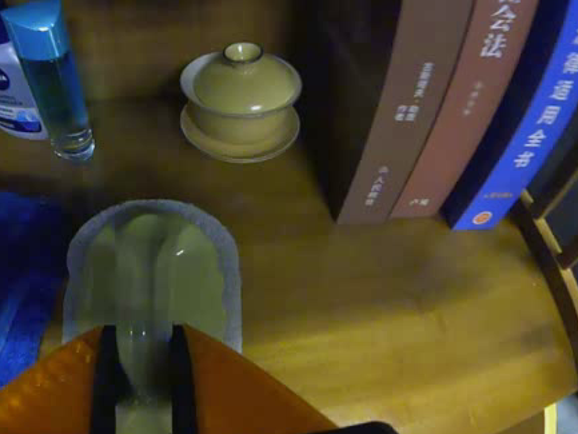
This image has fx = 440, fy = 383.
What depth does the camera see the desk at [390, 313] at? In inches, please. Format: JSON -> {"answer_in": 9.8}
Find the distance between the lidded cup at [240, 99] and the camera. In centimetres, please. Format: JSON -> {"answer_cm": 26.0}
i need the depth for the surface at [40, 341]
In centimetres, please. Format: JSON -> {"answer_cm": 19.8}
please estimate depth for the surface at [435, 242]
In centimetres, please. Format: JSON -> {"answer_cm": 28.5}
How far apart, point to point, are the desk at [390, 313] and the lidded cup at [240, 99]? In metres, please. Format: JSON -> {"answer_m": 0.173}
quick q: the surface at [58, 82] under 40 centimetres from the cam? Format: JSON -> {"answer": true}
